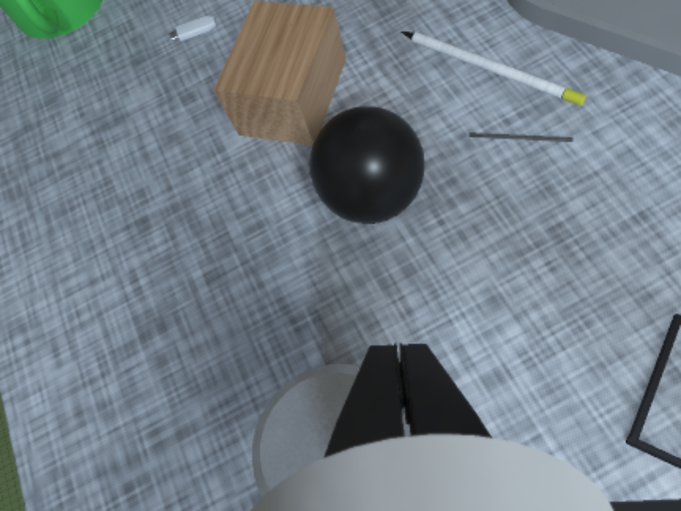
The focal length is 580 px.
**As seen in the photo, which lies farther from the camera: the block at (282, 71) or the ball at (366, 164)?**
the block

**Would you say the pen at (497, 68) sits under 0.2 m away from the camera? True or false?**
false

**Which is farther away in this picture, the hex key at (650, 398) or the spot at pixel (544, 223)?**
the spot at pixel (544, 223)

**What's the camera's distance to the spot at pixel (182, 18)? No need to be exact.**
about 0.47 m

